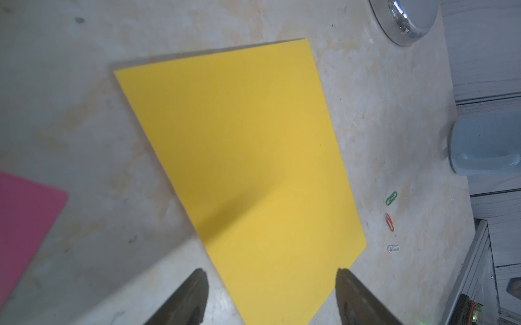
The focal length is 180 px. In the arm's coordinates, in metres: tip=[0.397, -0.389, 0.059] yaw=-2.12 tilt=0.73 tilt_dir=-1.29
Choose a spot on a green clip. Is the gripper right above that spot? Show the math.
Green clip: pixel (391, 198)
Going straight down, the gripper lands at: (239, 251)
Error right in the picture ≈ 0.206 m
Error up in the picture ≈ 0.026 m
Picture right, in the arm's axes = (cos(yaw), sin(yaw)) = (cos(-2.12), sin(-2.12)) = (-0.522, -0.853)
Picture up, in the arm's axes = (-sin(yaw), cos(yaw)) = (0.853, -0.522)
Move = error right × picture right + error up × picture up = 0.206 × (-0.522, -0.853) + 0.026 × (0.853, -0.522) = (-0.085, -0.189) m
Goal = tip + move = (0.397, -0.389) + (-0.085, -0.189) = (0.312, -0.578) m
Distance to move = √((-0.085)² + (-0.189)²) = 0.207 m
Lined up (within 0.02 m)? 0.207 ≥ 0.02, so no
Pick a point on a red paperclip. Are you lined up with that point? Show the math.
Red paperclip: pixel (388, 217)
Going straight down, the gripper lands at: (239, 251)
Error right in the picture ≈ 0.196 m
Error up in the picture ≈ 0.005 m
Picture right, in the arm's axes = (cos(yaw), sin(yaw)) = (cos(-2.12), sin(-2.12)) = (-0.522, -0.853)
Picture up, in the arm's axes = (-sin(yaw), cos(yaw)) = (0.853, -0.522)
Move = error right × picture right + error up × picture up = 0.196 × (-0.522, -0.853) + 0.005 × (0.853, -0.522) = (-0.098, -0.170) m
Goal = tip + move = (0.397, -0.389) + (-0.098, -0.170) = (0.299, -0.559) m
Distance to move = √((-0.098)² + (-0.170)²) = 0.196 m
Lined up (within 0.02 m)? 0.196 ≥ 0.02, so no
